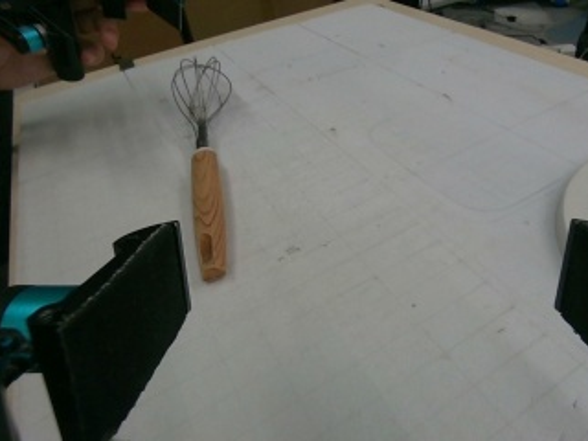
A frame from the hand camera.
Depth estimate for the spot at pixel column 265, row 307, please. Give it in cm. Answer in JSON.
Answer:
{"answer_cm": 22.6}
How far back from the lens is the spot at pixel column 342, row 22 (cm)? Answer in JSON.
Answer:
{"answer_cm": 56.3}
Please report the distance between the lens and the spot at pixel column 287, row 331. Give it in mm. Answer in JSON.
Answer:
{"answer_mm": 212}
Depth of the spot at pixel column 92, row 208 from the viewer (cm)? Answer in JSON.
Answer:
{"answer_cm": 32.3}
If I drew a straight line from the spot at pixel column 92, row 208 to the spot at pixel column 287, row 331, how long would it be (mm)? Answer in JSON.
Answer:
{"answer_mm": 200}
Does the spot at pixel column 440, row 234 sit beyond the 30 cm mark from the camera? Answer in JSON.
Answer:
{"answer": false}
